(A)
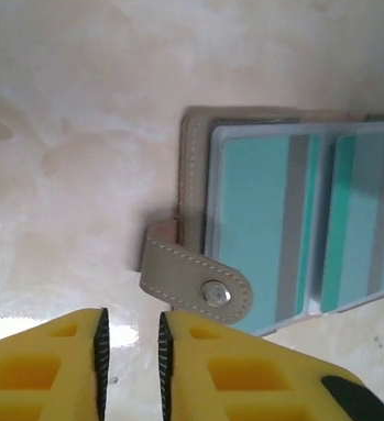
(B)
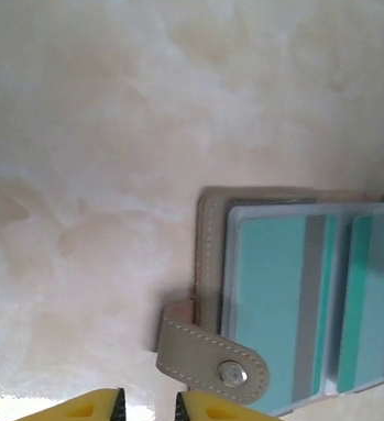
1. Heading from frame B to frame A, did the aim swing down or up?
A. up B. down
B
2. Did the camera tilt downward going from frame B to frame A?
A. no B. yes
B
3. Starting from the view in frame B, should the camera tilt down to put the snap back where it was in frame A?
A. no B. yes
B
